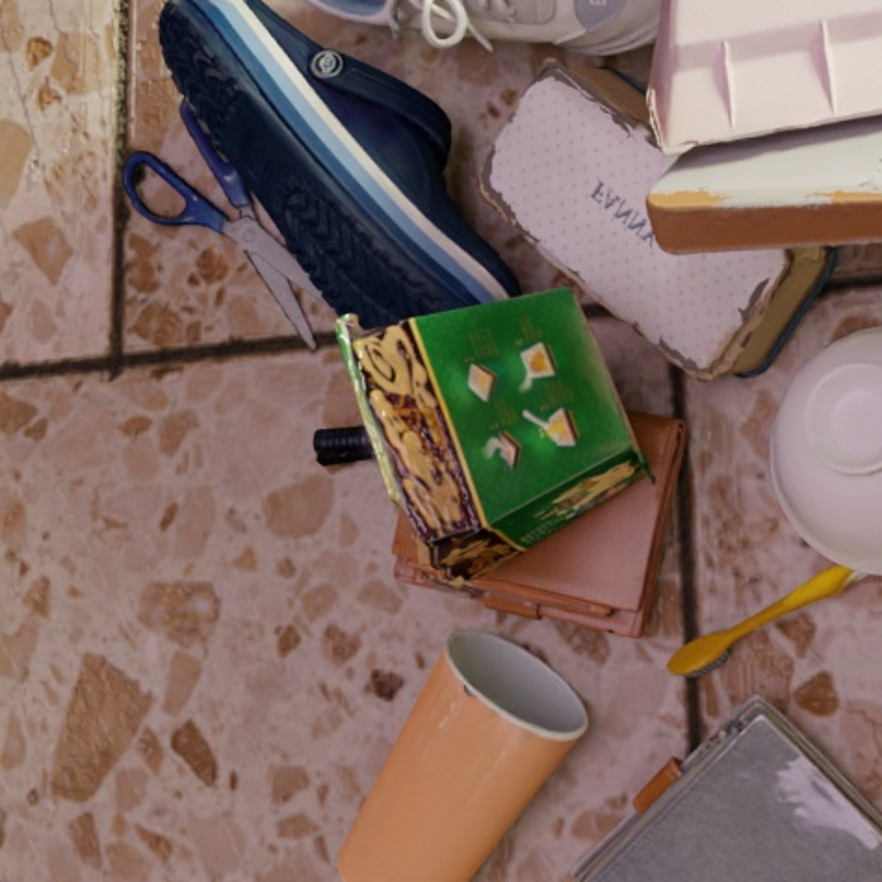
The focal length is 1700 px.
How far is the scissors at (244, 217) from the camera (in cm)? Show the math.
Opposite edges: (180, 101), (322, 299)
True span parallel to the image plane ≈ 13.5 cm
Span in the image = √((322 − 180)² + (299 − 101)²) = 244 px
Depth = focal length × true span ÷ span in the image = 1700 × 13.5 ÷ 244 = 94.1 cm
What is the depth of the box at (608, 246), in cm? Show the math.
Opposite edges: (511, 112), (788, 341)
True span parallel to the image plane ≈ 17.4 cm
Span in the image = √((788 − 511)² + (341 − 112)²) = 359 px
Depth = focal length × true span ÷ span in the image = 1700 × 17.4 ÷ 359 = 82.4 cm
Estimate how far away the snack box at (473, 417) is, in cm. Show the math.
Opposite edges: (348, 315), (461, 580)
True span parallel to the image plane ≈ 13.0 cm
Span in the image = √((461 − 348)² + (580 − 315)²) = 288 px
Depth = focal length × true span ÷ span in the image = 1700 × 13.0 ÷ 288 = 76.7 cm
